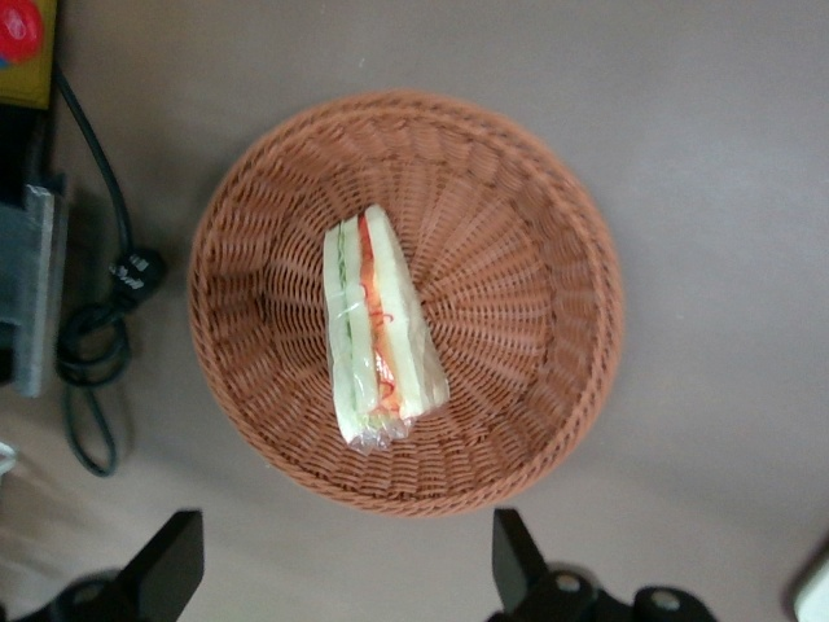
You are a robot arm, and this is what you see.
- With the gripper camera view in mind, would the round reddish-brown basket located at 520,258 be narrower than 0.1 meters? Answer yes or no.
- No.
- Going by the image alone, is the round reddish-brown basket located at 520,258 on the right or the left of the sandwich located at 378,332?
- Right.
